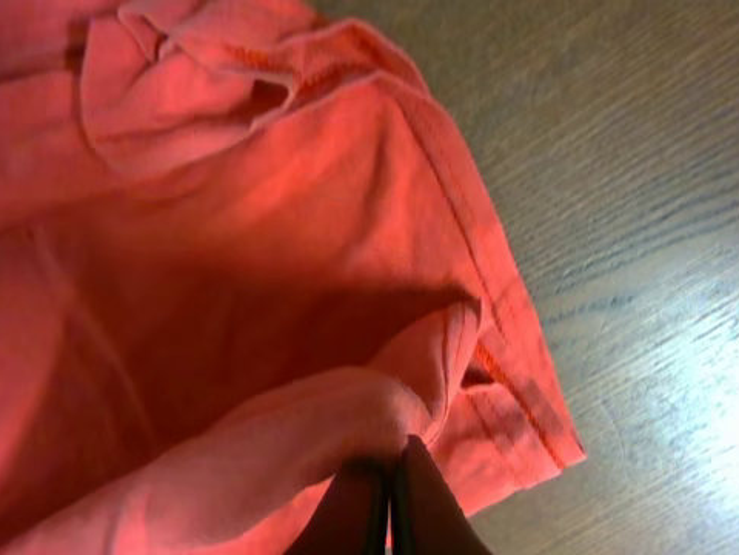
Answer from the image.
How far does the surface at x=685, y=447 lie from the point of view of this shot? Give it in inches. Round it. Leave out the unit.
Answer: 8
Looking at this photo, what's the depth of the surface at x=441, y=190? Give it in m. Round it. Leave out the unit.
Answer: 0.19
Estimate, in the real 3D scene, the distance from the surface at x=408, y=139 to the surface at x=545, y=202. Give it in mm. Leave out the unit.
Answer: 57
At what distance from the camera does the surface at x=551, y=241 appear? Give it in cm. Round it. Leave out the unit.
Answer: 19
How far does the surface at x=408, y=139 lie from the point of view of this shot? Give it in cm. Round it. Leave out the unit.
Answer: 19
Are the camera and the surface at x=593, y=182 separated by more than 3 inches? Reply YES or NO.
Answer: YES.
